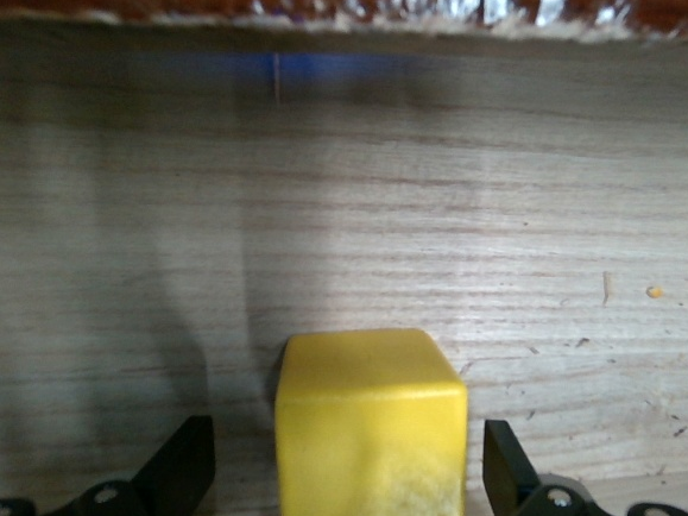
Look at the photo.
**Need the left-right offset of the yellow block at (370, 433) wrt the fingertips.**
0.007 m right.

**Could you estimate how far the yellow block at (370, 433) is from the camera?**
0.117 m.

